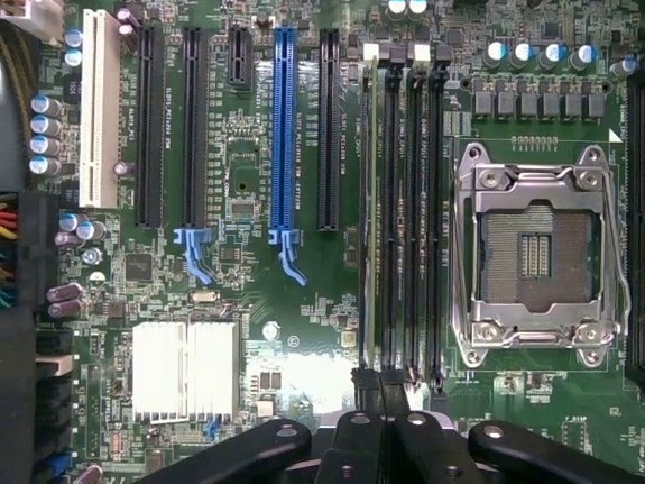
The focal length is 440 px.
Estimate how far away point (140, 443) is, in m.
0.20
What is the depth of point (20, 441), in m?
0.17
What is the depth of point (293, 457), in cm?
9.6
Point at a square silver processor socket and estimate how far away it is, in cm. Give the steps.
Position in the image: (537, 249)
Endpoints: (539, 166), (540, 348)
Apparent size = sqrt((540 - 539)**2 + (348 - 166)**2) = 182 px
Physical size ~ 8.4 cm
Distance from the camera = focal length * physical size / apparent size = 440 * 8.4 / 182 = 20.3 cm
